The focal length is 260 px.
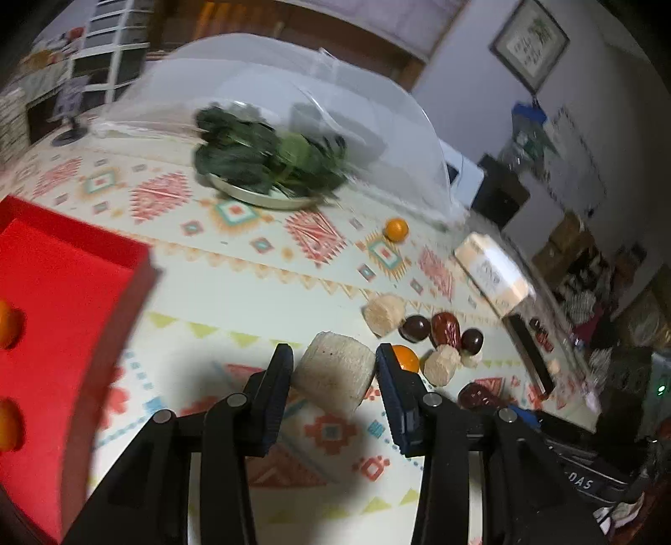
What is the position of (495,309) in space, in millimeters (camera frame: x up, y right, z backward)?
(-42, 261, -360)

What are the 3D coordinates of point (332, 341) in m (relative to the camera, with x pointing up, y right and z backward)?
(-0.027, -0.001, -0.116)

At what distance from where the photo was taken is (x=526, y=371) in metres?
0.302

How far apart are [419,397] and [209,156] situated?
30.9cm

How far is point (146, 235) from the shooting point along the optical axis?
183mm

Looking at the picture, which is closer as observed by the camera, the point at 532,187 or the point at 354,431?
the point at 354,431

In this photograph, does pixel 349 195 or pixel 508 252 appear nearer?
pixel 349 195

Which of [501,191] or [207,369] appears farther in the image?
[501,191]

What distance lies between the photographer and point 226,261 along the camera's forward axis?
0.207 m

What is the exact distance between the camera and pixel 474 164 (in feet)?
4.680

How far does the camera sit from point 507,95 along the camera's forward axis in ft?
3.321

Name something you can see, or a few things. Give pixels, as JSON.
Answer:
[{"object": "red tray", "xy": [71, 318]}]

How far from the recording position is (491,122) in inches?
46.35

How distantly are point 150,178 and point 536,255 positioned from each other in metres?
3.205

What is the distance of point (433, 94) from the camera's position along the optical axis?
1.072 metres

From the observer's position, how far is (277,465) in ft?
0.408

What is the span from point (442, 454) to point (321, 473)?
113 millimetres

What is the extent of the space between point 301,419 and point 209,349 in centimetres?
7.7
